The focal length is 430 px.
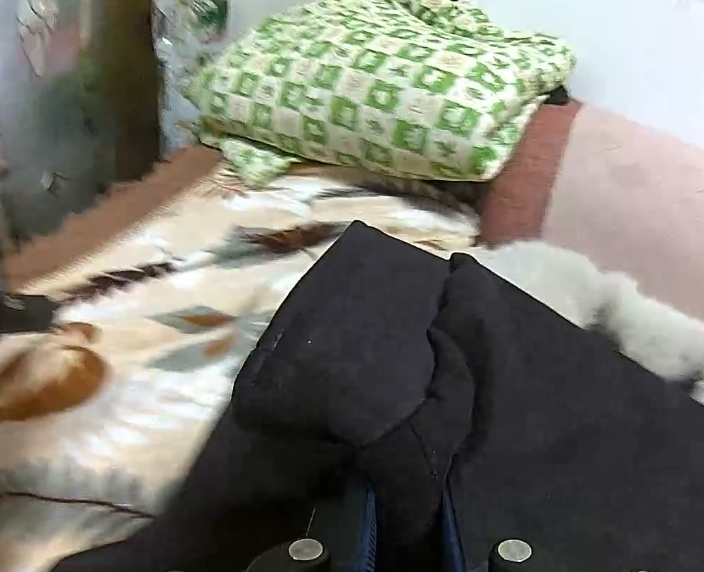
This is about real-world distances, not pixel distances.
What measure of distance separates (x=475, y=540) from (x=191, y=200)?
0.594 meters

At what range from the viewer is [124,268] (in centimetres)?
44.2

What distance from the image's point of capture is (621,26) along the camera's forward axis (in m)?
0.542

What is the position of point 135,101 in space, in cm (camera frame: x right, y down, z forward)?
(-52.0, -45.3, 87.4)

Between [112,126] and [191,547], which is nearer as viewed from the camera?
[191,547]

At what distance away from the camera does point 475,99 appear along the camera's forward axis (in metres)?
0.433

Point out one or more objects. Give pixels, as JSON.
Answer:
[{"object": "coat", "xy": [550, 402]}]

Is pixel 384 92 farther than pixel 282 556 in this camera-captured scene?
Yes

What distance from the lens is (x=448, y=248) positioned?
496mm

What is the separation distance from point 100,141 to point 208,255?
675mm

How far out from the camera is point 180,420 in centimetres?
27.0

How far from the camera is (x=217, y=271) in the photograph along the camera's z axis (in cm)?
43.7

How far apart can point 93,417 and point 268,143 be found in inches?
18.29

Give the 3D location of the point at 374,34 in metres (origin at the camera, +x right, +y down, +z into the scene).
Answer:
(0.020, -0.342, 0.512)

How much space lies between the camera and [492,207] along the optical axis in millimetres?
551

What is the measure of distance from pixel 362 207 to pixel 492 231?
0.175 m

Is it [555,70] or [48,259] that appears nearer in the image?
[48,259]

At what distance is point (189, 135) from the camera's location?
0.888m
